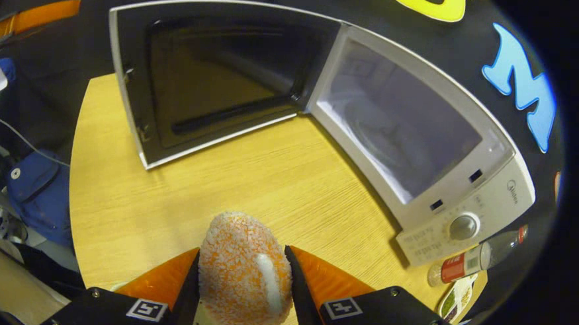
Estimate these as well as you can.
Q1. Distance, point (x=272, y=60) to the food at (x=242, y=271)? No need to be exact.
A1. Roughly 30 cm

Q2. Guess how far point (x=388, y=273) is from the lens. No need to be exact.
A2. Roughly 30 cm

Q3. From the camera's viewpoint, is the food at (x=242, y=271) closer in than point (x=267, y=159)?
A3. Yes

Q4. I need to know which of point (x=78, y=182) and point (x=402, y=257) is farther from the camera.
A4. Point (x=402, y=257)

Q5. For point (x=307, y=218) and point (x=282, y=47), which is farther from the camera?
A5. Point (x=307, y=218)

